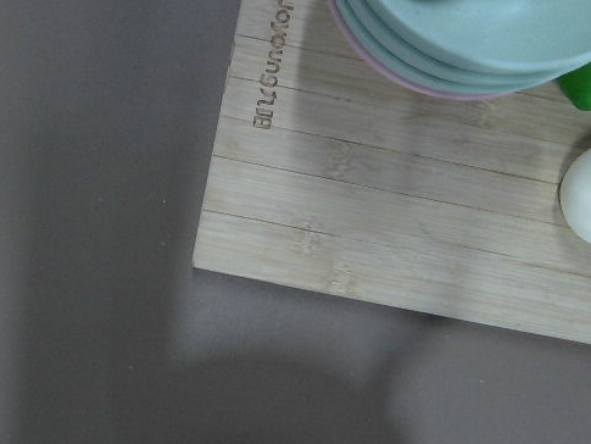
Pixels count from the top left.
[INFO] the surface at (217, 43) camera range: 317 mm
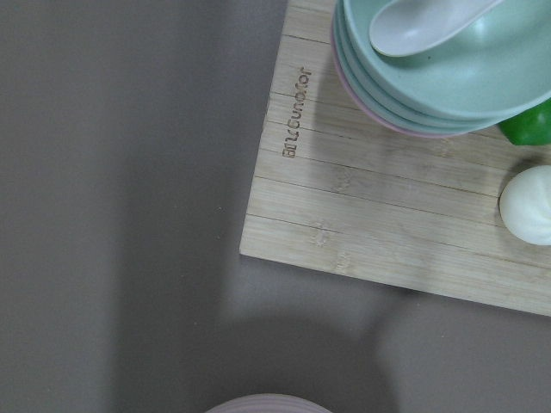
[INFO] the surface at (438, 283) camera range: 320 mm
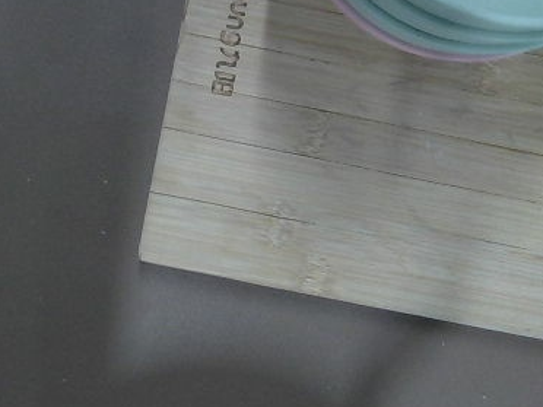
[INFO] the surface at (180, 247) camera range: 317 mm
